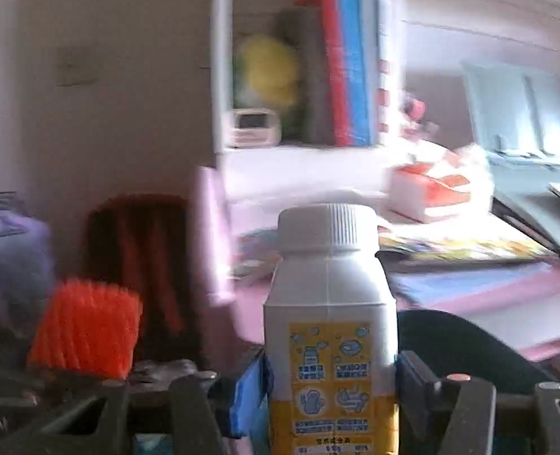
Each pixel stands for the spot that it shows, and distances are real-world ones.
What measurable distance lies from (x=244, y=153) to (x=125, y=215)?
301 mm

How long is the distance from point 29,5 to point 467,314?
37.89 inches

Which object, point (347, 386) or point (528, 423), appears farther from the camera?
point (347, 386)

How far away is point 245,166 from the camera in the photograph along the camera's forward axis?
66.0 cm

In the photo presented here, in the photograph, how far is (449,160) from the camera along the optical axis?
53.3 centimetres

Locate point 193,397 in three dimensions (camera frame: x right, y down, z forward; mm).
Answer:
(-19, 35, 83)

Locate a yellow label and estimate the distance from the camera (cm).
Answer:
[332,350], 11.3 cm

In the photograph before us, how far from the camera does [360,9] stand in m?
0.596

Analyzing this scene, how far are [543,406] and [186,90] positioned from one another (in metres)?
0.833

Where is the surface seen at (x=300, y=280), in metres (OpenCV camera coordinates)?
(0.006, 0.015, 0.120)

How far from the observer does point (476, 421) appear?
0.066 metres

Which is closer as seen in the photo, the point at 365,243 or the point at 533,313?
the point at 365,243

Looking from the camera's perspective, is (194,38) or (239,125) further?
(194,38)

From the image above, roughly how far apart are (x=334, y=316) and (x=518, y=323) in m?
0.393

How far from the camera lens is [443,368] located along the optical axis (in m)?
0.348

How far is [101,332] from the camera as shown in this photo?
0.518ft

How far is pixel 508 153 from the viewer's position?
30.06 inches

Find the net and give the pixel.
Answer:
(86, 327)

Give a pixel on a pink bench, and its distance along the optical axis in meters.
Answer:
[542, 305], 0.404 meters

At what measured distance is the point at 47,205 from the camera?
31.83 inches
